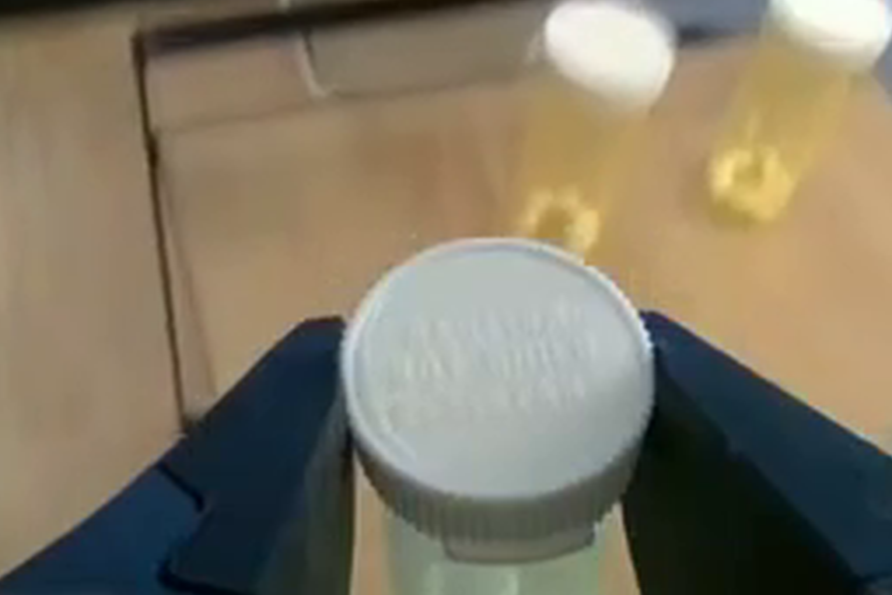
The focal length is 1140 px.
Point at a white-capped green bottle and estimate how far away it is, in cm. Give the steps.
Location: (494, 358)
Edges: (391, 510), (633, 455)
Size in pixels = sqrt((633 - 391)^2 + (510 - 455)^2) = 248 px
Physical size: about 1.9 cm
Depth = focal length * physical size / size in pixels = 1140 * 1.9 / 248 = 8.7 cm
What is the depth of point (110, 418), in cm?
38.7
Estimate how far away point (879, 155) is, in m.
0.296
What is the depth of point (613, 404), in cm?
8.9
